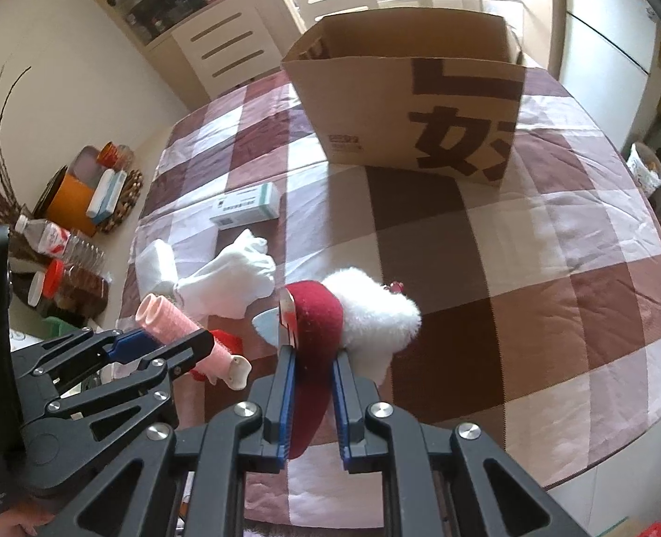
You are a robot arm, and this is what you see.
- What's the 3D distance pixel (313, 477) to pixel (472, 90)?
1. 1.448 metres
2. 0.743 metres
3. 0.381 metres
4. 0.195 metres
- 3
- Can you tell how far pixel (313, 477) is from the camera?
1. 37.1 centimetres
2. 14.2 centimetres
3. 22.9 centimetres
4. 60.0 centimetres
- 3
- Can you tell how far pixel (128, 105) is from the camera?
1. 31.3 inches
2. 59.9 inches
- 1
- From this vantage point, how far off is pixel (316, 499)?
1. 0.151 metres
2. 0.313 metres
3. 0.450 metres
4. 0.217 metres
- 4
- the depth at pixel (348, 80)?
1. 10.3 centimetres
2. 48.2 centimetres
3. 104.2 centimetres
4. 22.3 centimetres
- 4
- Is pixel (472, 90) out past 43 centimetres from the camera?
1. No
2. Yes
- 1
